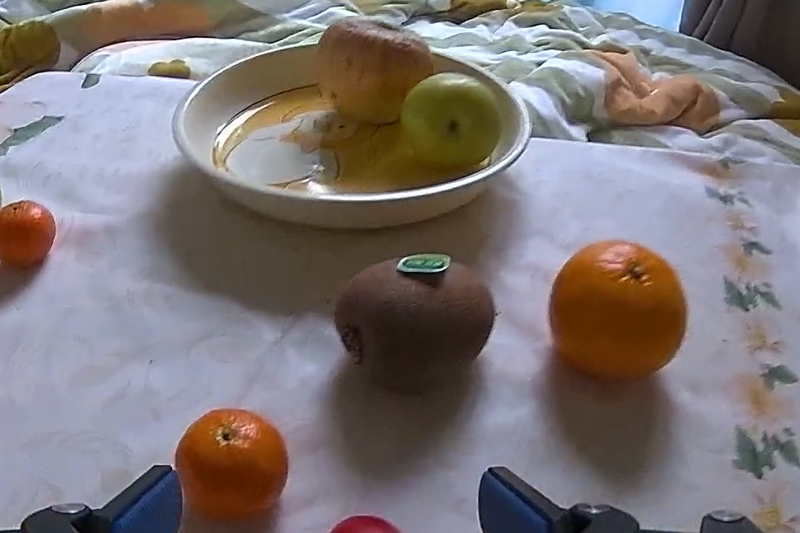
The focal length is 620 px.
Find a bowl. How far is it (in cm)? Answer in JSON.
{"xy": [251, 86], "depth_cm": 37.1}
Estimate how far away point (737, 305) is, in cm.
25.3
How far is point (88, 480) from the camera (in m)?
0.21
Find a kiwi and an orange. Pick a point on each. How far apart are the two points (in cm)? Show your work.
Kiwi: at (411, 332), depth ≈ 20.7 cm
Orange: at (617, 313), depth ≈ 20.3 cm
Gap across the image ≈ 7.6 cm
Depth gap = 20.7 - 20.3 = 0.4 cm
Straight-line distance = √(gap across the image² + depth gap²) = √(7.6² + 0.4²) = 7.6 cm
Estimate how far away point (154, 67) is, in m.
0.78
